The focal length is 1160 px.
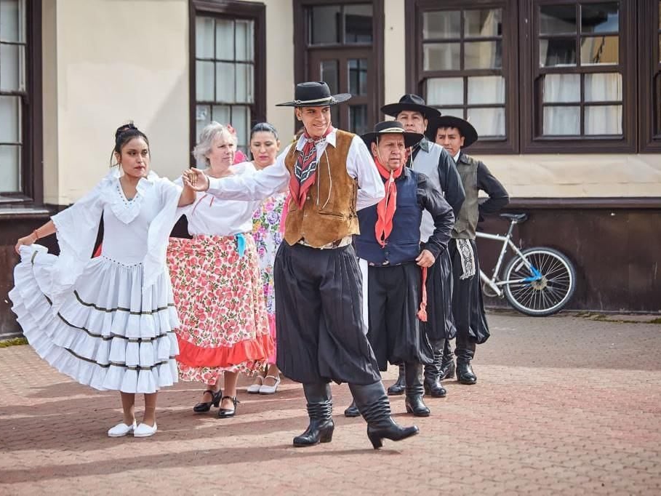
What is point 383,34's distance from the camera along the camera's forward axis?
46.0 ft

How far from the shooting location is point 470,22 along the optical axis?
45.4 ft

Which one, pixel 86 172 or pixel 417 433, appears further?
pixel 86 172

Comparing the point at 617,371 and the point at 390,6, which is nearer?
the point at 617,371

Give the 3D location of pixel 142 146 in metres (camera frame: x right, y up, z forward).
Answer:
(-1.17, 0.63, 7.20)

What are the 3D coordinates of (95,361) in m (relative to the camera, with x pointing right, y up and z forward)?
(-1.43, -0.69, 7.03)

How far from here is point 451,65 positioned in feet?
45.7

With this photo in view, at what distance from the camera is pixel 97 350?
705 cm

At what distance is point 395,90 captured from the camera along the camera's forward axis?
1403 cm

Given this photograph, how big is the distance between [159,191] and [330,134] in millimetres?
1217

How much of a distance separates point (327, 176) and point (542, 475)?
2009mm

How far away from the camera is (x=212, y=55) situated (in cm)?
1351

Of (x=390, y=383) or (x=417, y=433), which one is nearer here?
(x=417, y=433)

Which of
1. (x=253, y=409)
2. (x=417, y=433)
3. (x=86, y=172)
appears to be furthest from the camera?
(x=86, y=172)

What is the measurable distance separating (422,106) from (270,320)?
1954 millimetres

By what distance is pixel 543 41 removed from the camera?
1358cm

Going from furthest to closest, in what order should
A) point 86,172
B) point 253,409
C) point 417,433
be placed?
point 86,172 > point 253,409 > point 417,433

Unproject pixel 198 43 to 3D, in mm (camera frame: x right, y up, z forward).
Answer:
(-1526, 2360, 13363)

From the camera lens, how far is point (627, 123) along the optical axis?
13248mm

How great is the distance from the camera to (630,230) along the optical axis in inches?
515

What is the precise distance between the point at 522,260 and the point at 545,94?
2.04 meters

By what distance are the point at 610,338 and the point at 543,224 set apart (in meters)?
2.37

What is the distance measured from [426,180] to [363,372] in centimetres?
166
